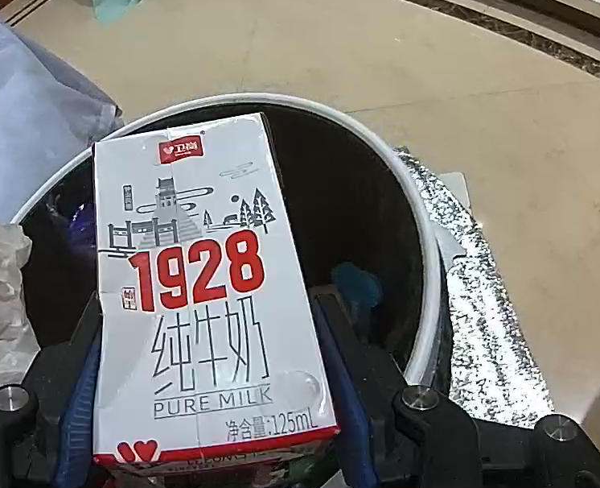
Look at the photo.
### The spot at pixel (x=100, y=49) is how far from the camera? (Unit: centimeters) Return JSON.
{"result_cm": 143.1}

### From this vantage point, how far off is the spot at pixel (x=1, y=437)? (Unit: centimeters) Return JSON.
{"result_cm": 6.3}

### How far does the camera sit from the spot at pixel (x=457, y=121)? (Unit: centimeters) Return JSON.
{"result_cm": 84.6}

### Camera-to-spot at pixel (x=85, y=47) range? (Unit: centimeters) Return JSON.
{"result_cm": 147.8}

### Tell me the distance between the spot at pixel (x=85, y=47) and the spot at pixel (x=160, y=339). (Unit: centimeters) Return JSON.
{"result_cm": 169.2}

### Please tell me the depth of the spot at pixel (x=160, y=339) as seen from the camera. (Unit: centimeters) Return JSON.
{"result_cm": 9.4}

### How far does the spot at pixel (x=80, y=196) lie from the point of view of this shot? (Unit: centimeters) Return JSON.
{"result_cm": 23.0}

